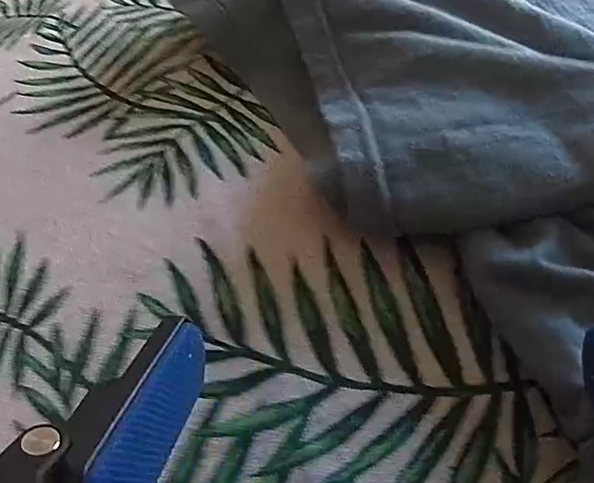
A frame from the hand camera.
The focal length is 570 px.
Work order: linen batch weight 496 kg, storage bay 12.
How far into the scene is the palm-print bedspread at (37,225), counting from the camera, in centimeters?
=> 18.5 cm
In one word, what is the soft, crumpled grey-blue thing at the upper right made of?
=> Fabric
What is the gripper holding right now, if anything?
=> Nothing visible
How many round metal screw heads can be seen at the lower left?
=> Just one
Identify whichever of point (118,392) and point (64,138) lies farther from the camera.
=> Point (64,138)
For the log: distance between the palm-print bedspread at (37,225) and point (418,250), in centimeters?
=> 12.9 cm
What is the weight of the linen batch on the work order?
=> 496 kg
